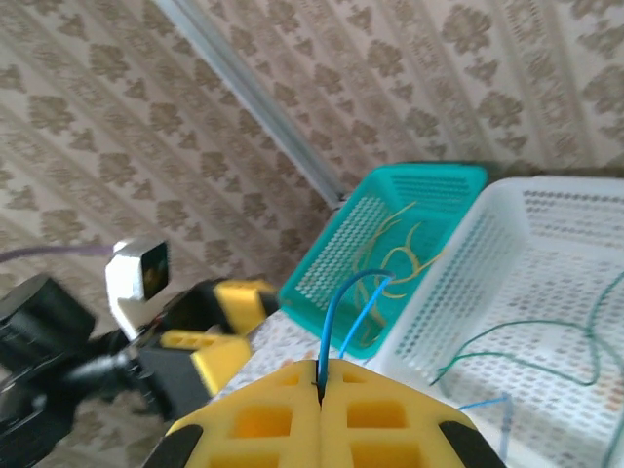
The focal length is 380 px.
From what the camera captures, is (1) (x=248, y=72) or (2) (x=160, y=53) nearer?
(2) (x=160, y=53)

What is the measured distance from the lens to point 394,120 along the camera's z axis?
0.709m

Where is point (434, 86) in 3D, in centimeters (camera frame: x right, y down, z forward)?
(18.8, -23.2, 59.7)

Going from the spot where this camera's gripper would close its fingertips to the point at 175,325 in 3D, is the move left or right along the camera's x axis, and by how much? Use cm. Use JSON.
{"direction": "left", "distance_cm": 11.8}

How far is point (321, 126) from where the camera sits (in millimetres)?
851

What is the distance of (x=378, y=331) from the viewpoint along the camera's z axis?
63.3cm

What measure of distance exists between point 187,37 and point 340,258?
0.549 metres

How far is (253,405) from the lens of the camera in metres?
0.070

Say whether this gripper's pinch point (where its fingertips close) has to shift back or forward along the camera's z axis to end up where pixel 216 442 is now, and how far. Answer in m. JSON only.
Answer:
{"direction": "back", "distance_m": 0.034}

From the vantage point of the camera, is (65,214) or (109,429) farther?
(109,429)

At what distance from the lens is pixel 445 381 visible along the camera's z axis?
20.19 inches

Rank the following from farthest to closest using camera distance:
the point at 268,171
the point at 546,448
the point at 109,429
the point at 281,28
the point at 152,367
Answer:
the point at 268,171 > the point at 109,429 > the point at 281,28 > the point at 546,448 > the point at 152,367

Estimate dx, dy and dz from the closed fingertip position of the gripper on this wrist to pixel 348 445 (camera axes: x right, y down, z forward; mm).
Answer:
(4, -3, -36)

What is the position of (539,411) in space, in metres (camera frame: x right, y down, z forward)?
(0.256, 0.203, 0.428)

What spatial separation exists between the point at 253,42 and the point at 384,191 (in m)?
0.392

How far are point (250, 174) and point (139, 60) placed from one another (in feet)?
1.036

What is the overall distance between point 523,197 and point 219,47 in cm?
65.1

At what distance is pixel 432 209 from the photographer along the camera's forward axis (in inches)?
28.70

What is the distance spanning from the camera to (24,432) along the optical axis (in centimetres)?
30.5

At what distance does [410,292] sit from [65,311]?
0.395 meters

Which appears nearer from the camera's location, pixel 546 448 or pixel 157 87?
pixel 546 448

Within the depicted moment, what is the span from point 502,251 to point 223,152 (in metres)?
0.597

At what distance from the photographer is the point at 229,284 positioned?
362 millimetres

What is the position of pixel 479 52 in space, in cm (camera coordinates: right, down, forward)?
(22.3, -24.6, 51.1)

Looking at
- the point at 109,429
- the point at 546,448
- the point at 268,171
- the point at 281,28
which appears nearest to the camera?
the point at 546,448

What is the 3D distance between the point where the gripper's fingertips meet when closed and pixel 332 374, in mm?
14

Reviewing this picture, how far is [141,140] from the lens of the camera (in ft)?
2.435
